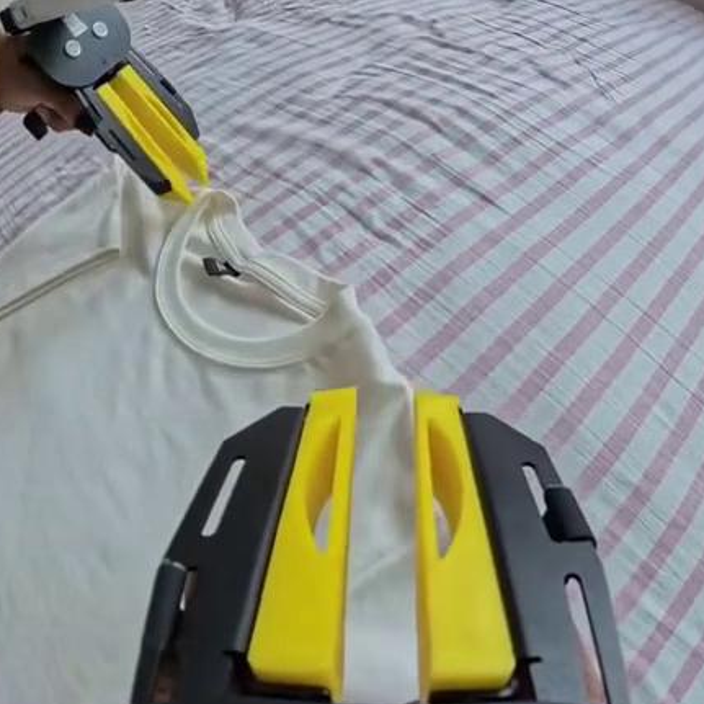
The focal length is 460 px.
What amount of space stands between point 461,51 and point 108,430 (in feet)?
2.040

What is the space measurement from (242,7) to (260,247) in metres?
0.670

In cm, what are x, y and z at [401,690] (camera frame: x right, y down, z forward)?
(2.6, 19.5, 21.8)

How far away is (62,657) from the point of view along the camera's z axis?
228 mm

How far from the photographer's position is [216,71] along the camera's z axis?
0.575 meters

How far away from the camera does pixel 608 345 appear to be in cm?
31.6

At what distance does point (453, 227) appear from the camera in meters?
0.381

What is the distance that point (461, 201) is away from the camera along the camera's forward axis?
39.9 centimetres

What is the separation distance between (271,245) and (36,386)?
237 mm

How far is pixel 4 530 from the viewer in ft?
0.902

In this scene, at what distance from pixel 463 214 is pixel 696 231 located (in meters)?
0.247

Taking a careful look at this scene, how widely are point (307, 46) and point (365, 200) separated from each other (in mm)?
364

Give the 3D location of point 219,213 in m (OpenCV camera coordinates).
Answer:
(-0.125, -0.132, 0.416)

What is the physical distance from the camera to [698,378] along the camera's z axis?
0.299 m

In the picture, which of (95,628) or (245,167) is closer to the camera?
(95,628)

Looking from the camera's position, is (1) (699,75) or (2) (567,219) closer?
(2) (567,219)

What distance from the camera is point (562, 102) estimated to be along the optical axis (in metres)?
0.477

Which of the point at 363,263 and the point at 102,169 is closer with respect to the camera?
the point at 363,263

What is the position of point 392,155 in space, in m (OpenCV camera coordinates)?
(0.039, -0.197, 0.437)

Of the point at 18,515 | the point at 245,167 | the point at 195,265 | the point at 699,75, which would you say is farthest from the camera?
the point at 699,75

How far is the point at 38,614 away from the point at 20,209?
47.3 cm

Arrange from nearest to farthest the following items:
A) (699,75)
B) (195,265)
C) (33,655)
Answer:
(33,655)
(195,265)
(699,75)

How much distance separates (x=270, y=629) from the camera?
6.1 centimetres
